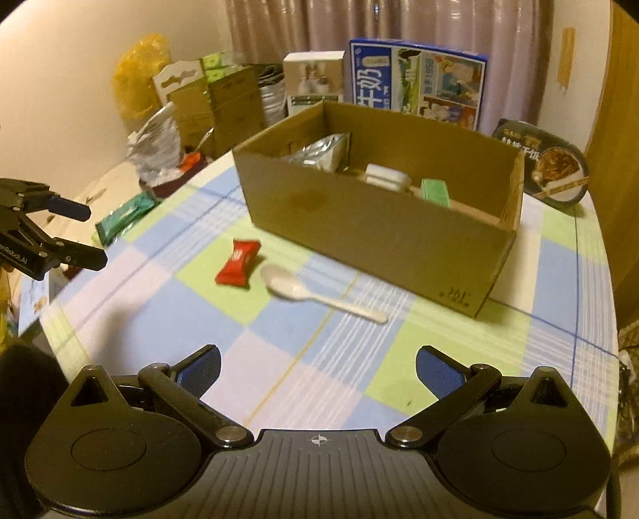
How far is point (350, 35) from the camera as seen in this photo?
3.718 feet

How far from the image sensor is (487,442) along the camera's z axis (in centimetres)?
4.8

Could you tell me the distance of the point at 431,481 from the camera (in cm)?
4.2

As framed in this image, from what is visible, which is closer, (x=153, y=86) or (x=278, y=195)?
(x=278, y=195)

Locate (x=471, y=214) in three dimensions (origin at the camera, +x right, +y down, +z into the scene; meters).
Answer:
(0.237, -0.094, 0.415)

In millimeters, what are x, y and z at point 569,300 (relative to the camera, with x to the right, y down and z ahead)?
(338, 35, 296)

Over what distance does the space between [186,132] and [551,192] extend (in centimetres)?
134.8

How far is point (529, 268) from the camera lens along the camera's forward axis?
33.8cm

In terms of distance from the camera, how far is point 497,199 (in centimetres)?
38.4

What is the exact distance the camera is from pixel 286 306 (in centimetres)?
33.5

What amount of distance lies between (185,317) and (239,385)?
0.376 feet

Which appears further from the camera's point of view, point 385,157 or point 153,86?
point 153,86

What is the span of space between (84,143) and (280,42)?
1252mm

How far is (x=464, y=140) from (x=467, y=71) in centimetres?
19.4

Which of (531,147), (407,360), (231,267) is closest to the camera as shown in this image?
(407,360)

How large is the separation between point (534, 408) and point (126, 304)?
1.425 feet

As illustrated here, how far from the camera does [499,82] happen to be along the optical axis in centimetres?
95.8

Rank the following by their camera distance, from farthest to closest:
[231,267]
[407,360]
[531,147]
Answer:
[531,147], [231,267], [407,360]

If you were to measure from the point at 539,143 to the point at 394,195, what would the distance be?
393mm

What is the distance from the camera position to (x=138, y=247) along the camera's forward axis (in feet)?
1.40

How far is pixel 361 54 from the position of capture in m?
0.48

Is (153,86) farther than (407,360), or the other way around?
(153,86)

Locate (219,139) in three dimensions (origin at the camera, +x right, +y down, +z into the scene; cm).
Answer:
(-42.7, -58.7, 115.0)
